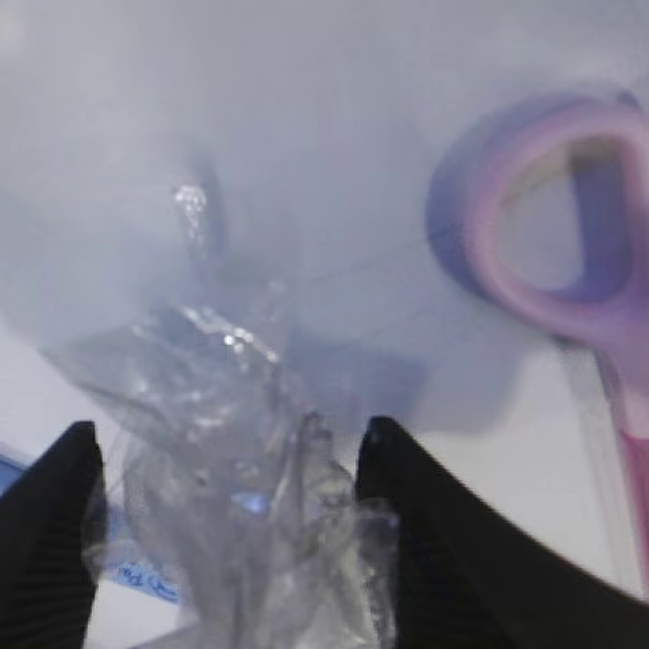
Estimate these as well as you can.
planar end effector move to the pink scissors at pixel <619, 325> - Right 6 centimeters / up 3 centimeters.
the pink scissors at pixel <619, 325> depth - 10 centimeters.
